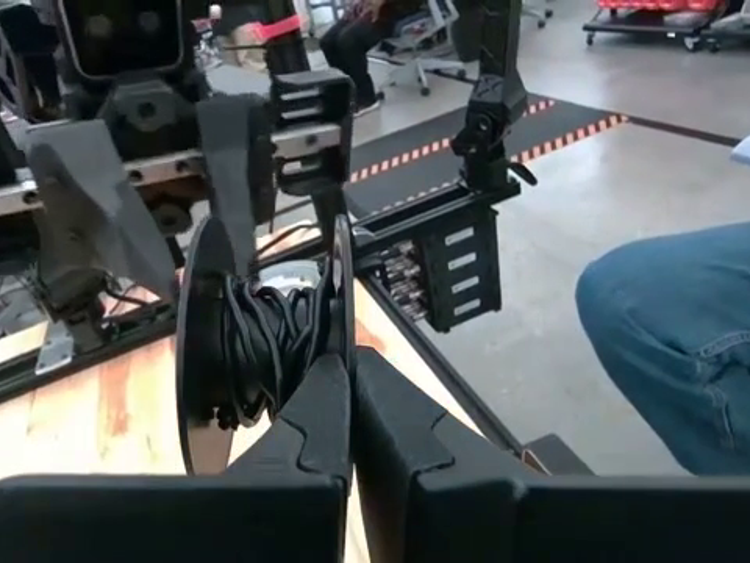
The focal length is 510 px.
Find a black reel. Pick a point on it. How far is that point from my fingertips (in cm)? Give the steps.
Where the fingertips would meet: at (351, 375), depth ~ 11.0 cm
Black reel: at (257, 330), depth ~ 12.5 cm
Forward = object depth - fingertip depth = 12.5 - 11.0 = 1.5 cm
Right of the fingertips ~ -2.2 cm
Down from the fingertips ~ -0.8 cm
Straight-line distance = sqrt(forward**2 + right**2 + down**2) = sqrt(1.5**2 + (-2.2)**2 + (-0.8)**2) = 2.8 cm
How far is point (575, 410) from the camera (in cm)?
125.9
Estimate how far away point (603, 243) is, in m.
1.755
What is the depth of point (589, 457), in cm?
115.3
